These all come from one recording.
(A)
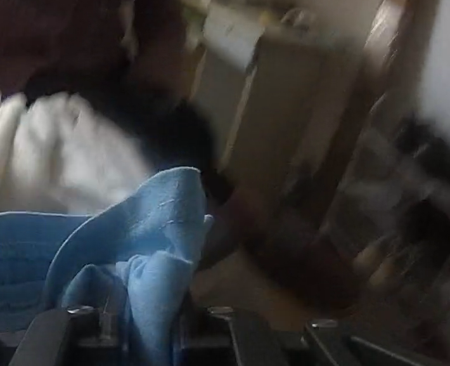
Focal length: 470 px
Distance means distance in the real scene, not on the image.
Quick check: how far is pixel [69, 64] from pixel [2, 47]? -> 11.6 cm
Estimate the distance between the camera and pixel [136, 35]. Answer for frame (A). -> 82.1 cm
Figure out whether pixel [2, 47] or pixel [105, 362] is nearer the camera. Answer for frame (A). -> pixel [105, 362]
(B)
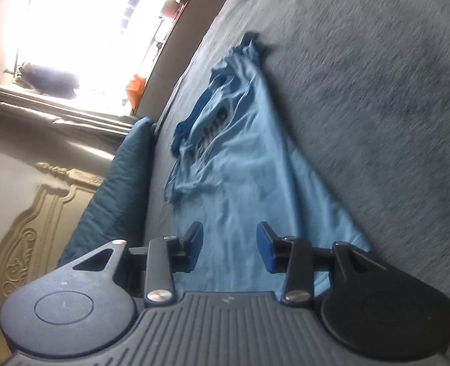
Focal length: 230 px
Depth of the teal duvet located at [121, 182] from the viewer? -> 99.5 cm
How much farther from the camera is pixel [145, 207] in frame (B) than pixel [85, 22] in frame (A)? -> 23.3 cm
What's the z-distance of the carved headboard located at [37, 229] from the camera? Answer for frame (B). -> 132.7 cm
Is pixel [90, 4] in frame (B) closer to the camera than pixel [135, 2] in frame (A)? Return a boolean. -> false
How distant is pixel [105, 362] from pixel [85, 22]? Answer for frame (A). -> 73.9 cm
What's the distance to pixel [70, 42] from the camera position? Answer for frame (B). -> 180.5 cm
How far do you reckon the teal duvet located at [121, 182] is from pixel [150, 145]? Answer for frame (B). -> 25.8 cm
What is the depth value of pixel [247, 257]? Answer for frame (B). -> 26.0 cm
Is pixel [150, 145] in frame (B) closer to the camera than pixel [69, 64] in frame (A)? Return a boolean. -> false
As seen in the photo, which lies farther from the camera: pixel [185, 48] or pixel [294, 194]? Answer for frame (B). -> pixel [185, 48]
